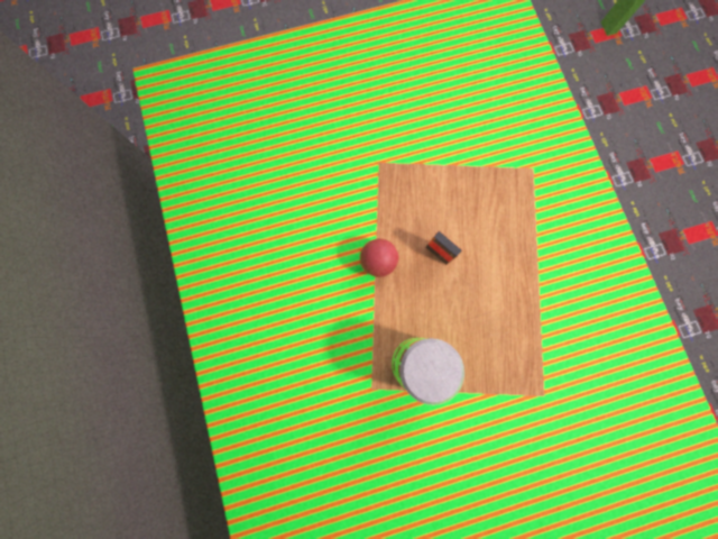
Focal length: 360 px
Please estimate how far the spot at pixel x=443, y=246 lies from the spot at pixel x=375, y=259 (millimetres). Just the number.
95
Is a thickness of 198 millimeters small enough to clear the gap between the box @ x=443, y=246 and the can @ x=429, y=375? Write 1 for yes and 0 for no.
0
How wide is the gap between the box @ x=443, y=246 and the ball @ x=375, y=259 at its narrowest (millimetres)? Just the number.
47
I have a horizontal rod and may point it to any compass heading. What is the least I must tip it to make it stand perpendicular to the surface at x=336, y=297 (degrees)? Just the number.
90
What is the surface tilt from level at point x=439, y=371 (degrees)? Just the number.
0
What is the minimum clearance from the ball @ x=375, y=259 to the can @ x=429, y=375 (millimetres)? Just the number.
95
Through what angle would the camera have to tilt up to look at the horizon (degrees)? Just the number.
80
